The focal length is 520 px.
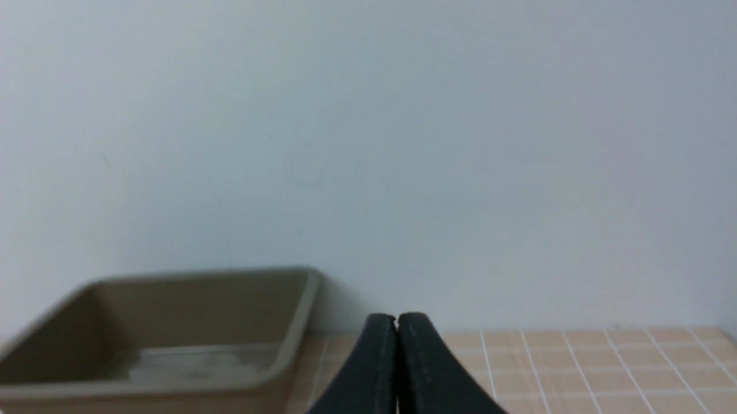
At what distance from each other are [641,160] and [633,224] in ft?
0.242

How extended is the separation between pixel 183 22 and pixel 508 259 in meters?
0.447

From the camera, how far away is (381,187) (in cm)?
60.3

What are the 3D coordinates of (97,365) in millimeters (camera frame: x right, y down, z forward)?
(-340, 180, 631)

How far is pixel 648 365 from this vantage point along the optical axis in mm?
564

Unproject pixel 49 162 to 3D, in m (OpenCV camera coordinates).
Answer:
(-0.398, -0.065, 0.632)

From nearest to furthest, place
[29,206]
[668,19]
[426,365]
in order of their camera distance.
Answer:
[426,365] < [668,19] < [29,206]

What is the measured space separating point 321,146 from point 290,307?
0.666 feet

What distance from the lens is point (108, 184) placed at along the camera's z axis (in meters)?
0.634

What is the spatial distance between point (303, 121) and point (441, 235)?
0.679ft

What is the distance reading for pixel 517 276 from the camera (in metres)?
0.625

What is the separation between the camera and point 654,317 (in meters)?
0.625

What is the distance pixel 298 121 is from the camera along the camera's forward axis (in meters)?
0.584

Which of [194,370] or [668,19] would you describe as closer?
[668,19]

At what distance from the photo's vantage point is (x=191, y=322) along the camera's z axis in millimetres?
654

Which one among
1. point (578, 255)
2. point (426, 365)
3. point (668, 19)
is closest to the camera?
point (426, 365)

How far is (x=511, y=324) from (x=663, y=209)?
218mm

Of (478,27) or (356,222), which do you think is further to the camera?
(356,222)

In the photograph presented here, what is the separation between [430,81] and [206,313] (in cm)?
38.9

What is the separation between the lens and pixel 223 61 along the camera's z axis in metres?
0.568

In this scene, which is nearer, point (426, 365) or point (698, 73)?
point (426, 365)

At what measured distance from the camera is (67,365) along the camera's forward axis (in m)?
0.589

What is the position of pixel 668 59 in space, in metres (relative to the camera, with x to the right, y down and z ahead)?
(0.289, -0.158, 0.526)
